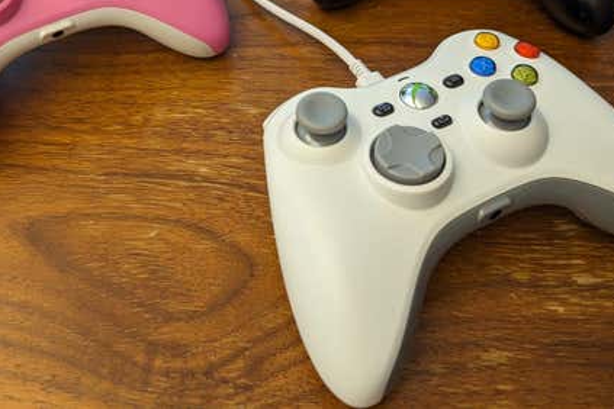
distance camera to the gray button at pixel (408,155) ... 43.3 cm
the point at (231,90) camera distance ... 51.6 cm
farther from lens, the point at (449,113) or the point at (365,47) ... The point at (365,47)
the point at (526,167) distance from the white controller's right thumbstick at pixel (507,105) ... 2.7 cm
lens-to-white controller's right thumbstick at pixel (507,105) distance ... 43.9 cm
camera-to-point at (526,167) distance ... 44.6 cm
